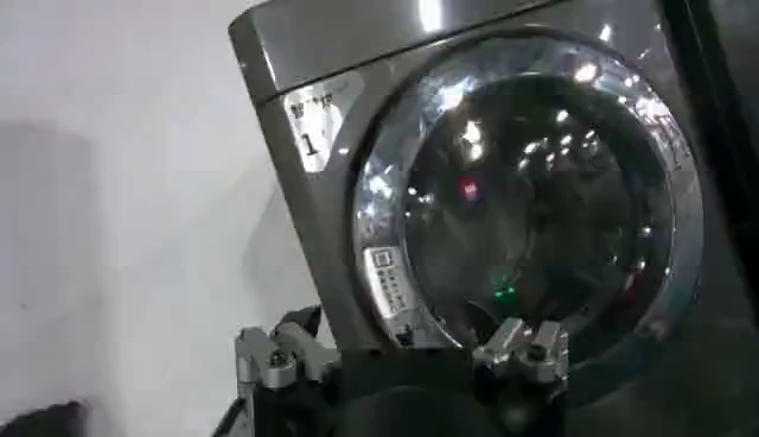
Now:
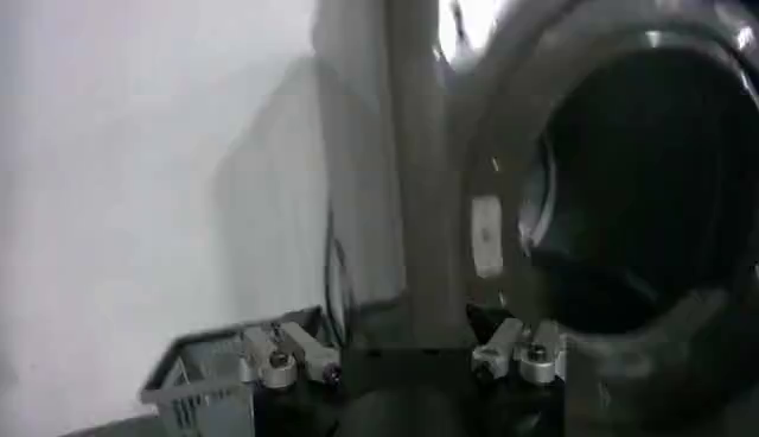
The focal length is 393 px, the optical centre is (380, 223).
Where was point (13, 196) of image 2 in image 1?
[108, 301]
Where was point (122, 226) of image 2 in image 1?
[182, 309]
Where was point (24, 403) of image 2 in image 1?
out of view
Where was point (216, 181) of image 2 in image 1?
[245, 260]
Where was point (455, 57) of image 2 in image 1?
[317, 168]
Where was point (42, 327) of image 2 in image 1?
[138, 396]
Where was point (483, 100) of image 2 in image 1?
[345, 189]
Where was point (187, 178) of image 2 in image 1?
[223, 263]
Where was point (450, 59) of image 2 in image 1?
[313, 170]
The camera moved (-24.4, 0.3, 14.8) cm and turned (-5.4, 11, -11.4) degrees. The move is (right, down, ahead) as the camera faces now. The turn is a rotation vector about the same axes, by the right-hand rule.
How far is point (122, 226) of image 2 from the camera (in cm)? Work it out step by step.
Same point in image 1: (182, 309)
Lens distortion: small
Corrected for the turn = (182, 309) rotated by (5.4, -11, 11.4) degrees = (68, 226)
Disparity in x = 68 - 122 = -54 px
Pixels from centre = 68 - 380 = -312 px
Depth = (focal length * move right - pixels from centre * move ahead) / disparity = (393 * (-24.4) - (-312) * 14.8) / (-54) = (-9589.2 - (-4617.6)) / (-54) = -4971.6 / (-54) = 92.1 cm
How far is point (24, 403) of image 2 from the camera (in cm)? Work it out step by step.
Same point in image 1: out of view, so can't triangulate
Depth ≈ 91.4 cm
